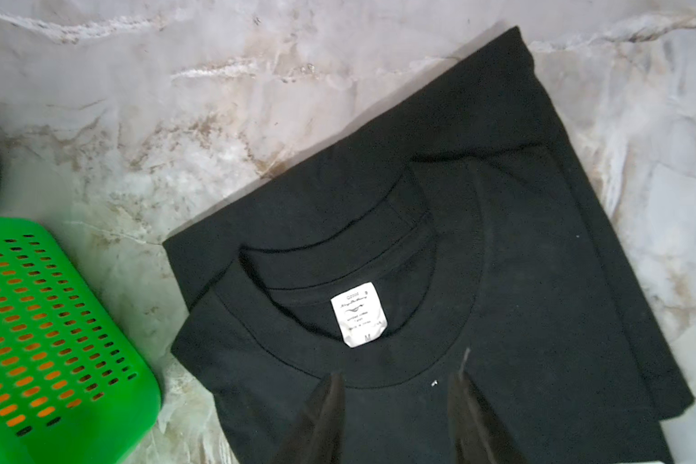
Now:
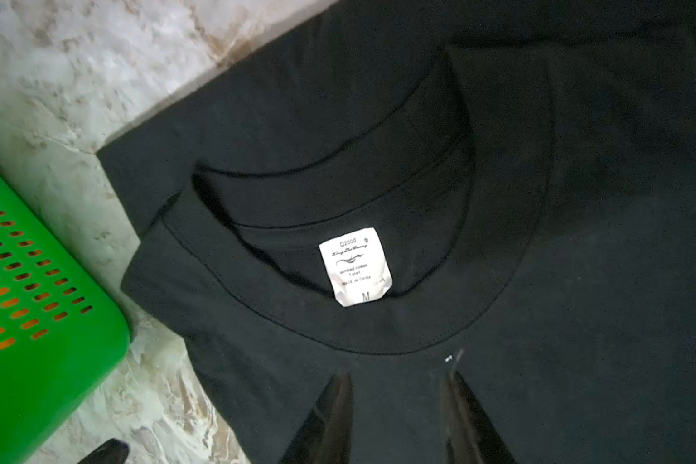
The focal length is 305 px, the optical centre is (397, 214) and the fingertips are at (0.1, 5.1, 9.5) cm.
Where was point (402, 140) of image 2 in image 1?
[387, 220]
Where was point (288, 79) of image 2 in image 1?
[310, 185]
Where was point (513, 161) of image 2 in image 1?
[459, 228]
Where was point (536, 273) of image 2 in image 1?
[487, 305]
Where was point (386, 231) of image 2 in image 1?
[380, 284]
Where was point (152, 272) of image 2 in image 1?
[198, 333]
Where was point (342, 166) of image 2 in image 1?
[347, 240]
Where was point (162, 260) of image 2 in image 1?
[208, 321]
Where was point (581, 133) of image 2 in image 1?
[497, 208]
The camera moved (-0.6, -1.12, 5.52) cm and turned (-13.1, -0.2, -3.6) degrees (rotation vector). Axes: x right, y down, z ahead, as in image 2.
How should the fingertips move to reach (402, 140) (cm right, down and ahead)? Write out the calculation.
In image 1: (387, 220)
Lens distortion: small
With the camera's turn undone = (387, 220) rotated by (13.1, 0.2, 3.6) degrees = (390, 149)
Shift in x = 390 - 402 = -12 px
Pixels from centre = 390 - 397 = -7 px
Depth = (focal length · move right - pixels from centre · move ahead) / shift = (305 · (-0.6) - (-7) · 5.52) / (-12) = (-183 - (-38.64)) / (-12) = -144.36 / (-12) = 12.0 cm
Right of the camera ≈ 0.2 cm
Down from the camera ≈ -2.7 cm
From the fingertips = (right, down, depth) - fingertips = (0.2, -2.7, 12.0) - (0.1, 5.1, 9.5) = (0.1, -7.8, 2.5) cm
Would the fingertips close on that exact spot? no
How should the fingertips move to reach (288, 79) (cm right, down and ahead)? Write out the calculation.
In image 1: (310, 185)
Lens distortion: small, but non-square pixels can throw off triangulation
Depth by eye ≈ 12.3 cm
Right of the camera ≈ -4.4 cm
Down from the camera ≈ -5.1 cm
From the fingertips = (right, down, depth) - fingertips = (-4.4, -5.1, 12.3) - (0.1, 5.1, 9.5) = (-4.5, -10.2, 2.8) cm
Would the fingertips close on that exact spot? no
